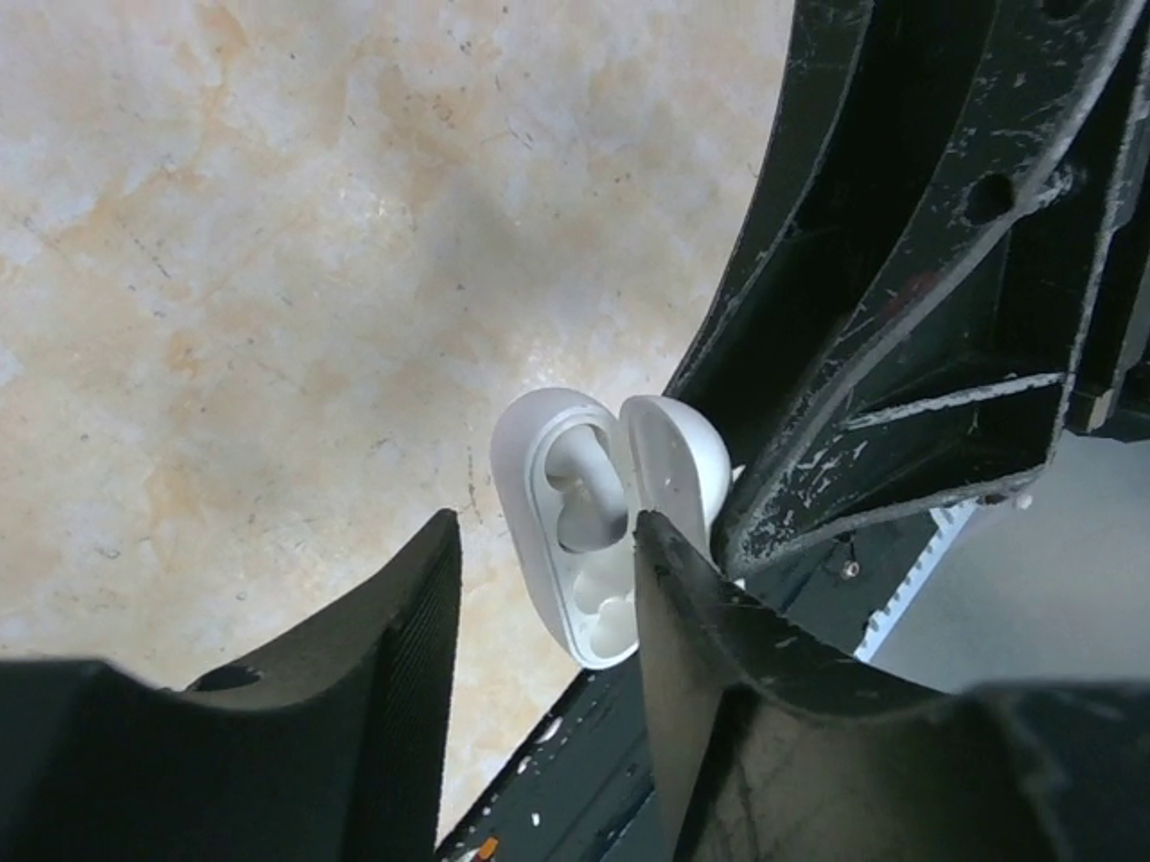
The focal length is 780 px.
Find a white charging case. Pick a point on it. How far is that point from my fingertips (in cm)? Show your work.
Where the fingertips would meet: pixel (550, 532), depth ~ 14.9 cm
White charging case: pixel (640, 462), depth ~ 15.3 cm
Ahead = object depth - fingertip depth = 15.3 - 14.9 = 0.4 cm
Right of the fingertips ~ 1.8 cm
Down from the fingertips ~ -1.3 cm
Total distance = sqrt(ahead**2 + right**2 + down**2) = sqrt(0.4**2 + 1.8**2 + (-1.3)**2) = 2.3 cm
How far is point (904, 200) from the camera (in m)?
0.169
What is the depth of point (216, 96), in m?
0.268
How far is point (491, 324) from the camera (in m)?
0.316
